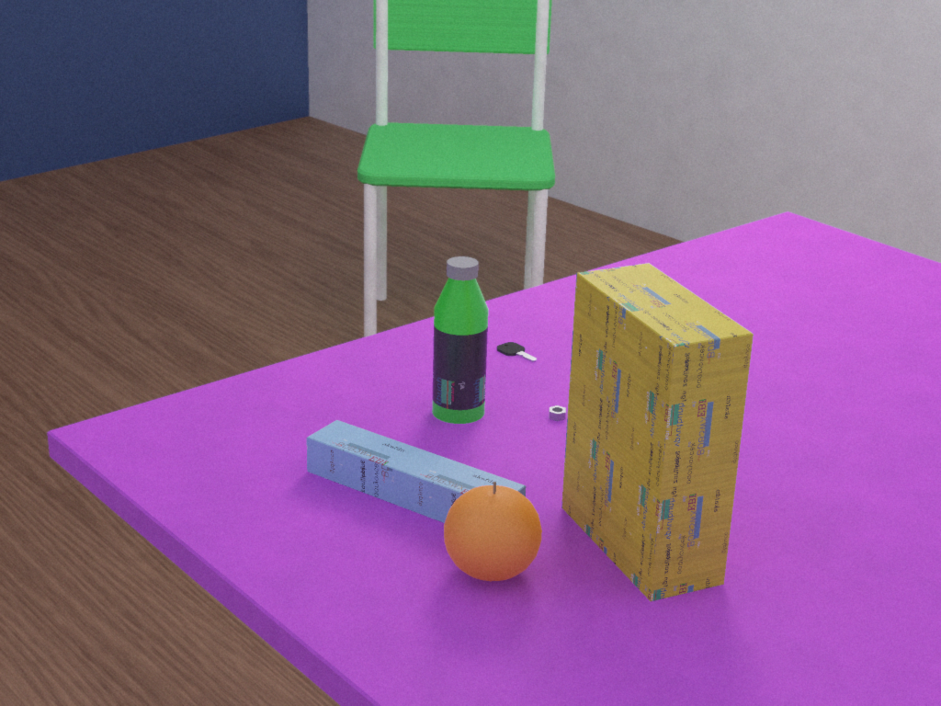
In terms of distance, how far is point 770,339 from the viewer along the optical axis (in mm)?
1653

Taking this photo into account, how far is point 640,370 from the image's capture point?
112.9 cm

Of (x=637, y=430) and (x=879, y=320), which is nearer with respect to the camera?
(x=637, y=430)

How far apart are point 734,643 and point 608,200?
335.5cm

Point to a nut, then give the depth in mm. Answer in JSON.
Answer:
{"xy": [557, 413], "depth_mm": 1451}

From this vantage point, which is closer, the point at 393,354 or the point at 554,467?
the point at 554,467

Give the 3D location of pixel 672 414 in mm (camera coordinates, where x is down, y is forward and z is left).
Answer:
(46, 1102, -151)

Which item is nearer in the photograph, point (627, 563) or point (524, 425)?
point (627, 563)

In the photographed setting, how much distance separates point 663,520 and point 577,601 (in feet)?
0.320

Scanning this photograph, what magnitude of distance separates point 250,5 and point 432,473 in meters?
4.008

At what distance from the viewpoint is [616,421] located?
3.868ft

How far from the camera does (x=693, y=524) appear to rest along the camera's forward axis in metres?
1.155

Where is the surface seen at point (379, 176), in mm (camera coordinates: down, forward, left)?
(-387, 3226, 199)

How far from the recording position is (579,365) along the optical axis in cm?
122.6

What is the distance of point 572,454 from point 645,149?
3.084 meters

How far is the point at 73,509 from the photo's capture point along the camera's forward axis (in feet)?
9.119

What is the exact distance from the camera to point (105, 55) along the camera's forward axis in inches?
183.89

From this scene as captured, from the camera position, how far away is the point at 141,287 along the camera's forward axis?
3.799m
